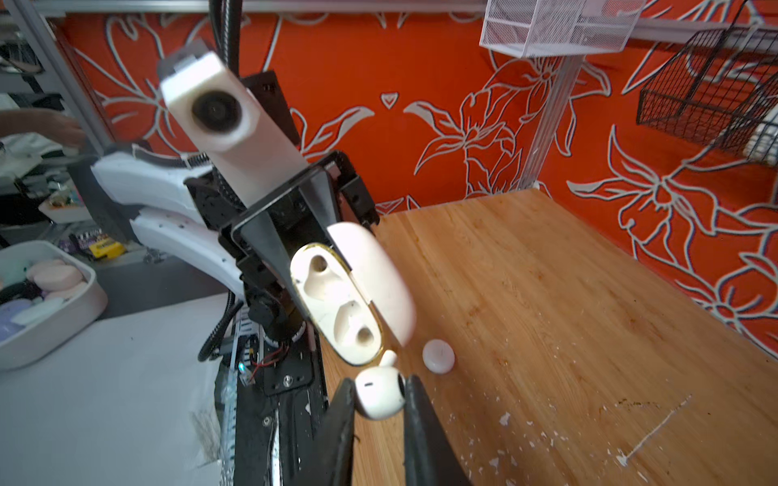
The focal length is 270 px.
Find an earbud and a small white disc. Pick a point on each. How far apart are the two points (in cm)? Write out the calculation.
Earbud: pixel (379, 382), depth ≈ 8.8 cm
Small white disc: pixel (439, 353), depth ≈ 42.3 cm
Gap across the image ≈ 15.7 cm
Depth gap = 42.3 − 8.8 = 33.5 cm
Straight-line distance = √(gap across the image² + depth gap²) = √(15.7² + 33.5²) = 37.0 cm
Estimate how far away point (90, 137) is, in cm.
47.2
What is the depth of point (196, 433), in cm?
35.3
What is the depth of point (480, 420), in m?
0.37
